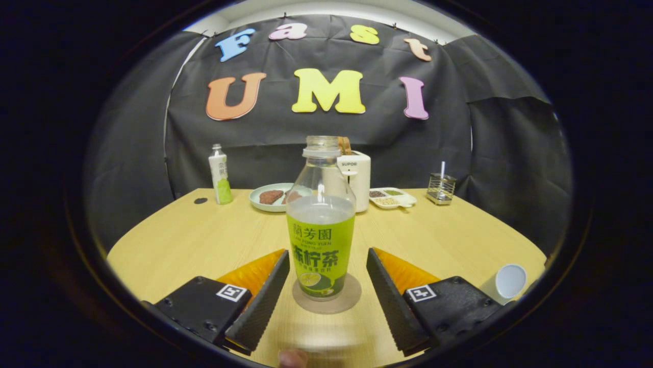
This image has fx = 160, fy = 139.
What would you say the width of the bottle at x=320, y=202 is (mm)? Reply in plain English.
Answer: In reality, the bottle at x=320, y=202 is 55 mm wide.
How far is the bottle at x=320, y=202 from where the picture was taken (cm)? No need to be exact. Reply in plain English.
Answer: The depth of the bottle at x=320, y=202 is 13 cm.
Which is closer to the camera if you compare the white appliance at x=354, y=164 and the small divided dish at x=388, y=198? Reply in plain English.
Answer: The nearer to the camera, of the white appliance at x=354, y=164 and the small divided dish at x=388, y=198, is the white appliance.
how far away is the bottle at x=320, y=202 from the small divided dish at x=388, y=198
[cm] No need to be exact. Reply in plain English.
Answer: The 3D distance between the small divided dish at x=388, y=198 and the bottle at x=320, y=202 comes to 42 cm.
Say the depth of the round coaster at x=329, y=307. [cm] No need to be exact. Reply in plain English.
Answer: Seen from the camera, the round coaster at x=329, y=307 lies at a depth of 15 cm.
